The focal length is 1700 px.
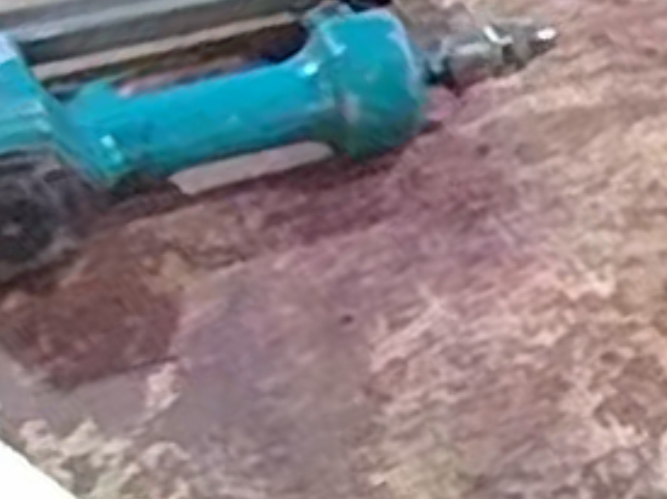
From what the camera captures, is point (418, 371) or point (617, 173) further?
point (617, 173)

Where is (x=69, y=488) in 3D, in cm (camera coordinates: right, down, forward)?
(-8.6, 7.7, 56.0)

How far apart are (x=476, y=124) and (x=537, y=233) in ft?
0.25

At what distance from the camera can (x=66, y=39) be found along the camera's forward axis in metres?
0.73

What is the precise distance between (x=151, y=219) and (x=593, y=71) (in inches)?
7.82

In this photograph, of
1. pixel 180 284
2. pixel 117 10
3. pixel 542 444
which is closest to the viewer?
pixel 542 444

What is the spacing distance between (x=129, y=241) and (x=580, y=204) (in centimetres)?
17.4

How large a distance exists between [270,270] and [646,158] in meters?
0.16

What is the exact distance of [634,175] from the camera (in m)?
0.66

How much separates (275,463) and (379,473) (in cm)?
3.5

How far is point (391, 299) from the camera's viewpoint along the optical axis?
0.62 metres

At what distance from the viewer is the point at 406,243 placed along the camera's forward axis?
64.5 centimetres

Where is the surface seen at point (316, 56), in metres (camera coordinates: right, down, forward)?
(-0.007, -0.076, 0.663)

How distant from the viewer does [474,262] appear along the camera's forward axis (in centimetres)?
63.3

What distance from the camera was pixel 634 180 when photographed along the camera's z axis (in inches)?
25.87

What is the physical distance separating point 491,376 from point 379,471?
0.06 m

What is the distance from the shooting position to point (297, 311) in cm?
62.2

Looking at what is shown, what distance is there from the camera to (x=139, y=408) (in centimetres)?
59.2

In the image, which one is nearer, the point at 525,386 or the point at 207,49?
the point at 525,386

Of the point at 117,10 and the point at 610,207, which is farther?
the point at 117,10

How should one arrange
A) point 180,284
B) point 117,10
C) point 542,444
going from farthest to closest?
1. point 117,10
2. point 180,284
3. point 542,444

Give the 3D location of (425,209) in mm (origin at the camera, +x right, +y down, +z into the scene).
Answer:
(36, -16, 659)

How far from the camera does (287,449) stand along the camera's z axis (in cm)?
56.9
